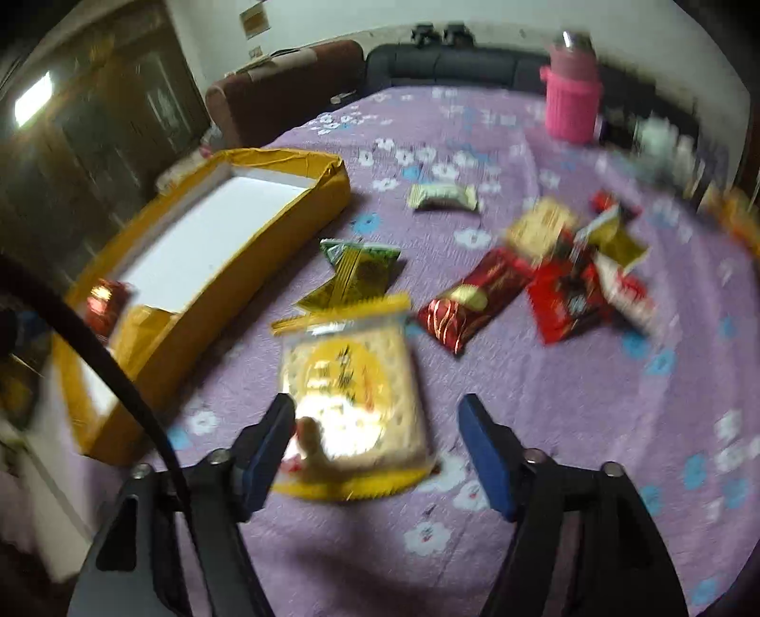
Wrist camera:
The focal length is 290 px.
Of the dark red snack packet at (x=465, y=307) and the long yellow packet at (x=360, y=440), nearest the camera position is the long yellow packet.
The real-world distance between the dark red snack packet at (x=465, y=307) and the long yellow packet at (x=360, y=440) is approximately 0.090 m.
